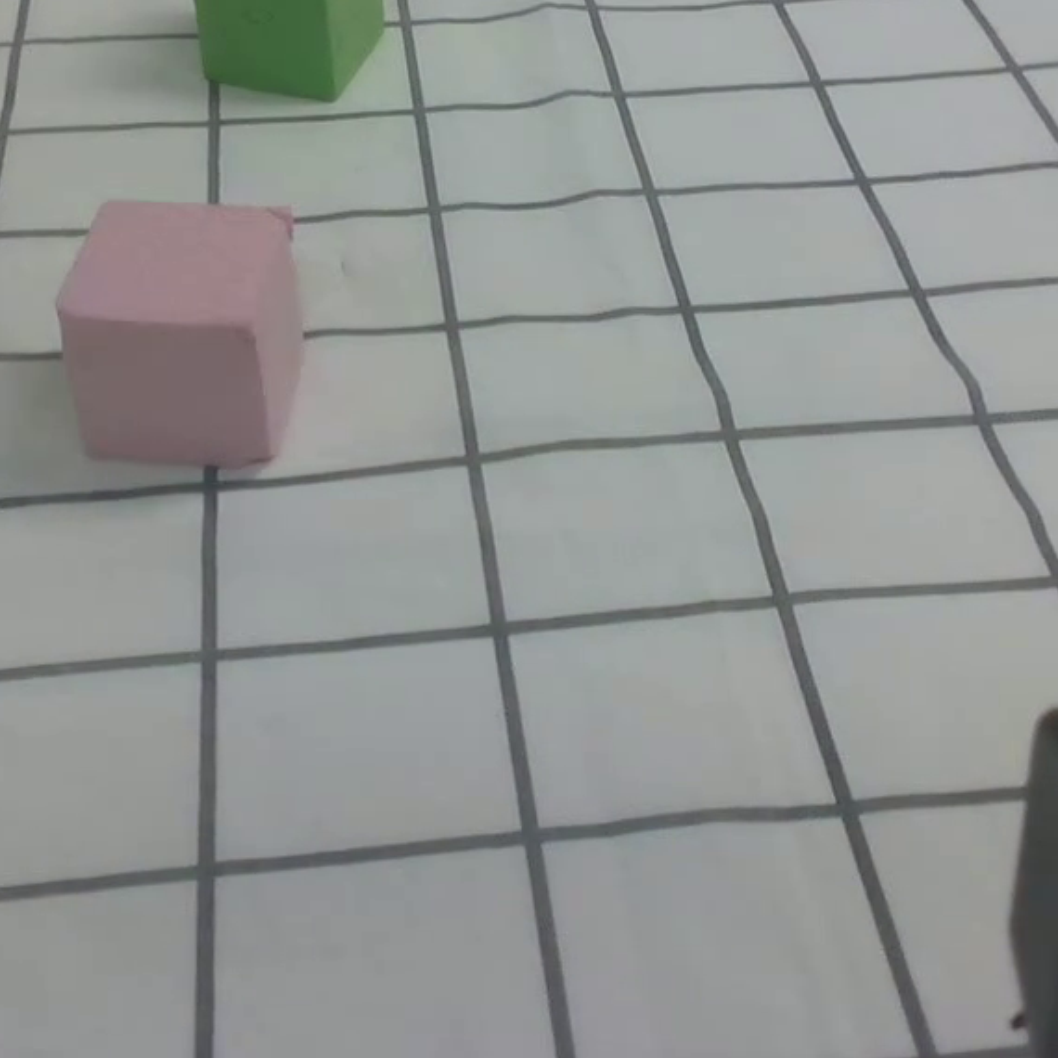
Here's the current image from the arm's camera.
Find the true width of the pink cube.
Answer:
About 4.3 cm across.
